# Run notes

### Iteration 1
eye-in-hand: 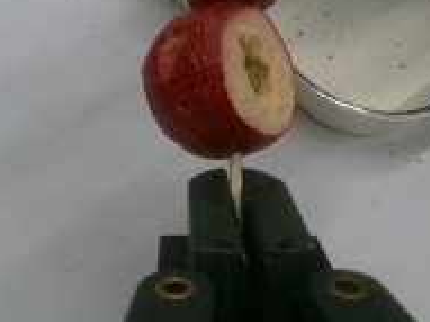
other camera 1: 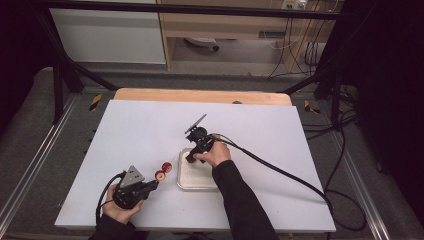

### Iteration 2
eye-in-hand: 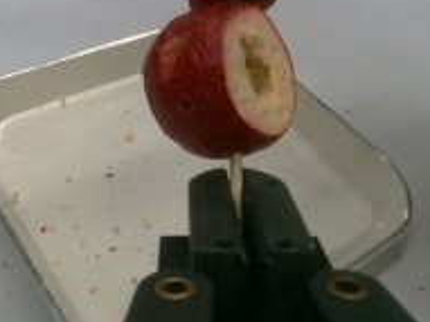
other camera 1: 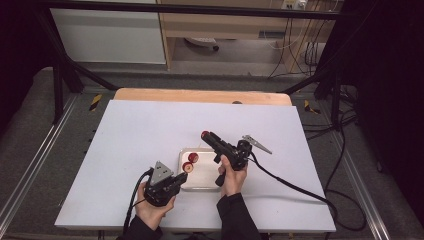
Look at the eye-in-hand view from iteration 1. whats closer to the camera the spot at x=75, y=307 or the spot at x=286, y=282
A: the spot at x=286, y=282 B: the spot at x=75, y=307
A
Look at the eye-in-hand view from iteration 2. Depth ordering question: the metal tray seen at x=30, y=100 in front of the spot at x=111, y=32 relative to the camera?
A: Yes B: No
A
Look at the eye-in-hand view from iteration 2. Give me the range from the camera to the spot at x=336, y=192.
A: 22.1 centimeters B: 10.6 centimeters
A
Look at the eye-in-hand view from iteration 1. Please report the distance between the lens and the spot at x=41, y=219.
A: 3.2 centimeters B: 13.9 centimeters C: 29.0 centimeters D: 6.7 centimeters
B
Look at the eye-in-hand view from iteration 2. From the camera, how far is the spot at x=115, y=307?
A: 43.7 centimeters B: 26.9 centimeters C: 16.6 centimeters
C
